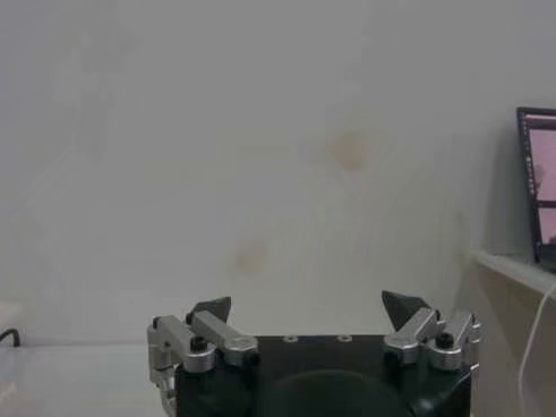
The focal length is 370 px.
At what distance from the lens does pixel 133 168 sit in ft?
1.868

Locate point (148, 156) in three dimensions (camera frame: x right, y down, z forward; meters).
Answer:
(-0.194, -0.077, 0.569)

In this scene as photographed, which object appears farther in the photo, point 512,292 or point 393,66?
point 512,292

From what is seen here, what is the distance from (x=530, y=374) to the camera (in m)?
0.678

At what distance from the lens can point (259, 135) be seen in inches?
22.86

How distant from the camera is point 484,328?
674 millimetres

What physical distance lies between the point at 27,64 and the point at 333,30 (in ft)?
1.453

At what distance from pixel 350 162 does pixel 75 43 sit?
1.439ft

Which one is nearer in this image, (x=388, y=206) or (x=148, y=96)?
(x=148, y=96)

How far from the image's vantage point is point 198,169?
0.579 metres

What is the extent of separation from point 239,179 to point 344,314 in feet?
0.957

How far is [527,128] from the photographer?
0.595 m

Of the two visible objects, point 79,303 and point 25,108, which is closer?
point 25,108

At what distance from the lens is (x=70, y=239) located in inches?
22.66

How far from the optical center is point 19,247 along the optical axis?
1.872 feet

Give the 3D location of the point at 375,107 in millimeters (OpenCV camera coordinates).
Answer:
(156, -161, 592)

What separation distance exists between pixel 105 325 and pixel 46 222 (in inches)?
7.21

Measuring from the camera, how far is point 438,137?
61.0cm

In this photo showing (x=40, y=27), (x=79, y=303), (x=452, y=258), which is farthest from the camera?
(x=452, y=258)

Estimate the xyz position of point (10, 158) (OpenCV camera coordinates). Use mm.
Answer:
(-388, -73, 553)

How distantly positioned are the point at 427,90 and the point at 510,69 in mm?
150

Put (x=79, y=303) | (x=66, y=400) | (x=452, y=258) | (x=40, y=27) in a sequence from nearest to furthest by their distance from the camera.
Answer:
(x=66, y=400), (x=40, y=27), (x=79, y=303), (x=452, y=258)

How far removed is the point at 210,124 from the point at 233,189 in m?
0.105
